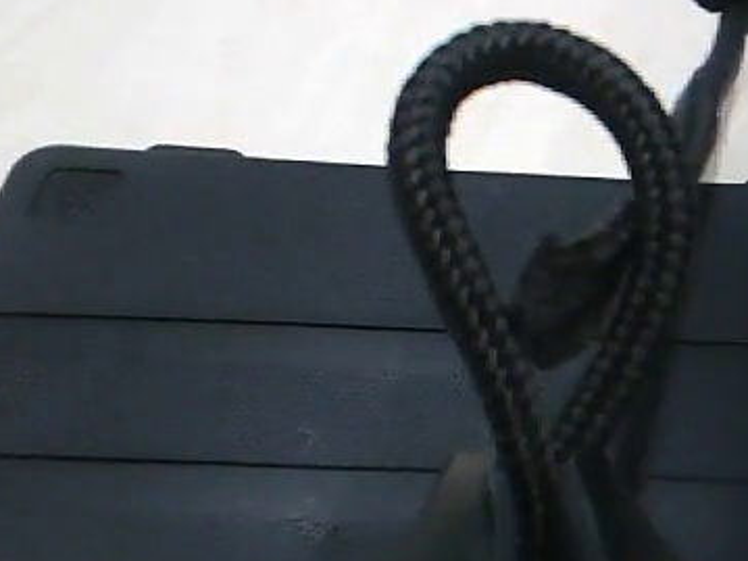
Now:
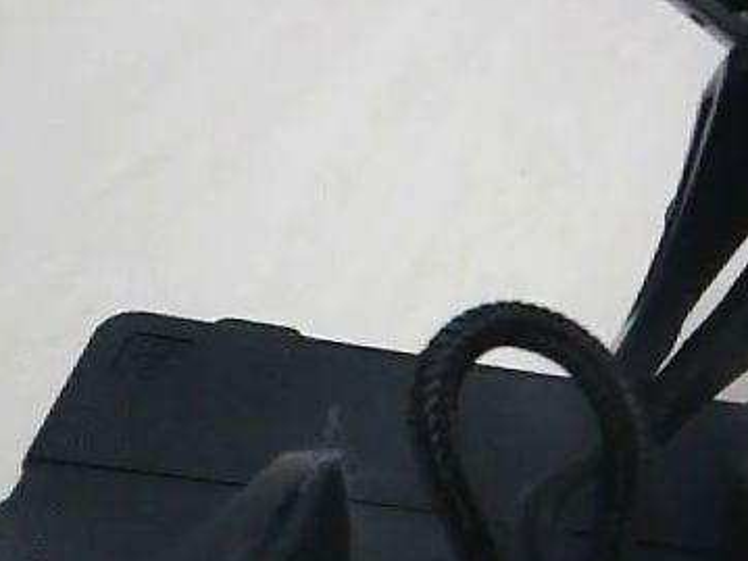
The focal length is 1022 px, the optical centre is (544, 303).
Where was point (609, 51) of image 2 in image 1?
out of view
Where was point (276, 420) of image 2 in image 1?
[221, 248]
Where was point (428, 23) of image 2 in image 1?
out of view
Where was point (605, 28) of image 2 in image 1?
out of view
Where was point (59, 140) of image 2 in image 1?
out of view
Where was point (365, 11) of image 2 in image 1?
out of view
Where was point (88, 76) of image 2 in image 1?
out of view
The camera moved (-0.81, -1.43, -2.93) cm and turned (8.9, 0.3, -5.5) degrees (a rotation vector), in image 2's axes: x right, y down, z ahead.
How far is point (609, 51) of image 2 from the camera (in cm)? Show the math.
Same point in image 1: out of view, so can't triangulate
Estimated depth ≈ 58.5 cm
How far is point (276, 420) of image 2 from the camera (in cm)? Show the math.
Same point in image 1: (221, 248)
Lens distortion: small
Without the rotation = (221, 248) rotated by (-8.9, -0.3, 5.5) degrees = (214, 376)
Parallax in x = 214 − 276 = -62 px
Pixels from centre = 214 − 544 = -330 px
Depth = (focal length × move right − pixels from centre × move ahead) / parallax = (1022 × (-0.81) − (-330) × (-2.93)) / (-62) = (-827.82 − 966.9) / (-62) = -1794.72 / (-62) = 28.9 cm
